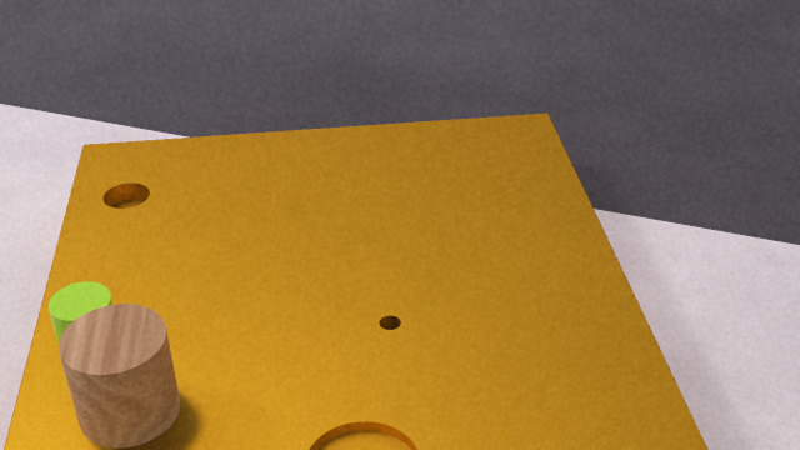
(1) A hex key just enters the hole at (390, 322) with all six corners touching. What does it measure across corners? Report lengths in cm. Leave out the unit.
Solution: 0.6
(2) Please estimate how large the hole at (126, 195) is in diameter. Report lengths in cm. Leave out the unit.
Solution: 1.4
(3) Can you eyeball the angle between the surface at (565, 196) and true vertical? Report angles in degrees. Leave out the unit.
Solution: 90
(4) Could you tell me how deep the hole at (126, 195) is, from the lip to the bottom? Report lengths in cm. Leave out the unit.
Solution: 0.6
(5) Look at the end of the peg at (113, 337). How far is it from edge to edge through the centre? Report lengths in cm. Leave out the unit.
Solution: 2.4
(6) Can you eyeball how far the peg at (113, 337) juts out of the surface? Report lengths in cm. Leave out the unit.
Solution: 2.3
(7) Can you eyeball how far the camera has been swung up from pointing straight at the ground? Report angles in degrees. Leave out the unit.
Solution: 54
